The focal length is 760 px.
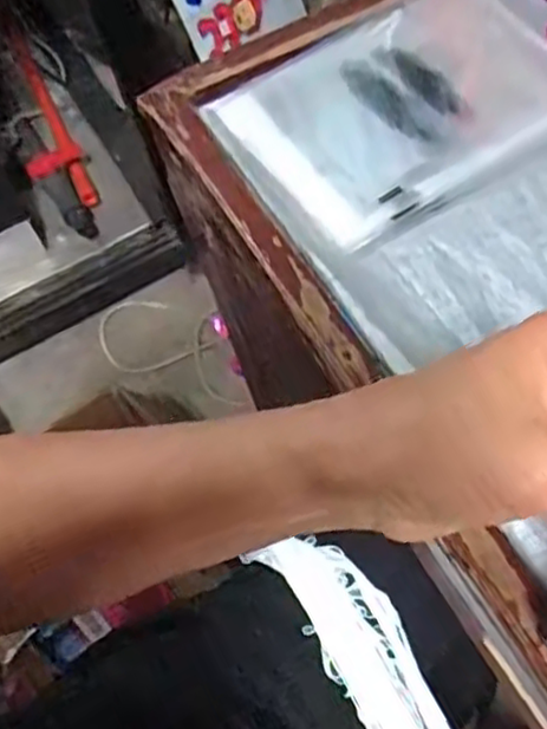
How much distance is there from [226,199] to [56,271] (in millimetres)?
830

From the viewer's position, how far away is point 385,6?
491mm

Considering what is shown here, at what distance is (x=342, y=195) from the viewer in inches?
16.78

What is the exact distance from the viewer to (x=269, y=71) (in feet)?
1.566

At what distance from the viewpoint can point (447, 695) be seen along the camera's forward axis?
546mm

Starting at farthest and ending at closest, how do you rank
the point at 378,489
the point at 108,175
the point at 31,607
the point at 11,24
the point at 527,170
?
the point at 11,24
the point at 108,175
the point at 527,170
the point at 31,607
the point at 378,489

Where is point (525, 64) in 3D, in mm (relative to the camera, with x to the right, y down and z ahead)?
(150, -179, 456)

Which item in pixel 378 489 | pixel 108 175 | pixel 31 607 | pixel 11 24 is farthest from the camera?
pixel 11 24

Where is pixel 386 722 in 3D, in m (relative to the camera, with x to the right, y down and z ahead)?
(0.071, 0.225, 0.466)

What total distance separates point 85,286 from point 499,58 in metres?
0.858

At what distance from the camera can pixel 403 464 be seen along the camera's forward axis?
240mm

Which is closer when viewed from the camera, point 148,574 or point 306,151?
point 148,574

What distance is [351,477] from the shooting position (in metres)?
0.247

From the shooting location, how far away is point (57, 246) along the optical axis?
1.191 metres

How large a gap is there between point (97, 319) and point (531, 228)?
3.098 ft

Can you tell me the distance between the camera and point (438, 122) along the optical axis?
1.482 feet

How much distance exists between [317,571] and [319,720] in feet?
0.321

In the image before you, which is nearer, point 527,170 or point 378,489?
point 378,489

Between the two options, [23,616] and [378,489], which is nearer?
[378,489]

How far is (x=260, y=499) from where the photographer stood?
0.265 meters

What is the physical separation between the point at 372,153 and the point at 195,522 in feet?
0.842

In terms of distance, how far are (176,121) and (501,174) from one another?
190 millimetres

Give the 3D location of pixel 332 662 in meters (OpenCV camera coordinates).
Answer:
(0.038, 0.192, 0.482)
